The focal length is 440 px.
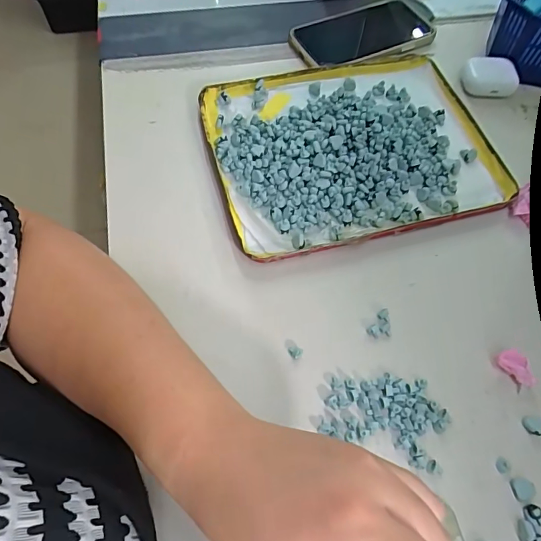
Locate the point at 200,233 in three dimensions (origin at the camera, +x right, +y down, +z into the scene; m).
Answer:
(-0.058, -0.031, 0.359)

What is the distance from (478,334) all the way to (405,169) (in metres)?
0.154

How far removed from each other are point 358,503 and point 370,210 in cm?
25.0

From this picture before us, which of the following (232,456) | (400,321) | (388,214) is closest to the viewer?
(232,456)

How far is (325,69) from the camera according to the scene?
1.457 ft

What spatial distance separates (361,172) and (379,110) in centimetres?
7.8

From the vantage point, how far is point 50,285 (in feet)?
0.859

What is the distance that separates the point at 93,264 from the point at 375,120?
0.904ft

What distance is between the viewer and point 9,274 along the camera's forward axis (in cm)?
26.0

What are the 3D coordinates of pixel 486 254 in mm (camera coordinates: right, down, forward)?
(177, -13, 357)

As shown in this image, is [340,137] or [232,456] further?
[340,137]

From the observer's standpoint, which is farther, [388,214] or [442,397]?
[388,214]

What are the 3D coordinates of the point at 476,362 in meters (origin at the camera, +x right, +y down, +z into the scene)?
(0.147, 0.066, 0.311)

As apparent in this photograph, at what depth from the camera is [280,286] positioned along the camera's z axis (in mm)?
335

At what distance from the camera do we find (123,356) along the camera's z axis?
23.5 centimetres

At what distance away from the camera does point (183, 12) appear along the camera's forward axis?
0.504m

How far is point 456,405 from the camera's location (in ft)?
0.972

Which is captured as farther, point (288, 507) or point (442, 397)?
point (442, 397)

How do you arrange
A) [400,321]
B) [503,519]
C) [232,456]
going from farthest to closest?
1. [400,321]
2. [503,519]
3. [232,456]

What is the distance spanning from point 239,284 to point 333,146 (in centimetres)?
15.3

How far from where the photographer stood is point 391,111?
41.4cm

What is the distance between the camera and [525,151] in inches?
16.04

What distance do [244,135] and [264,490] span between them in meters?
0.306
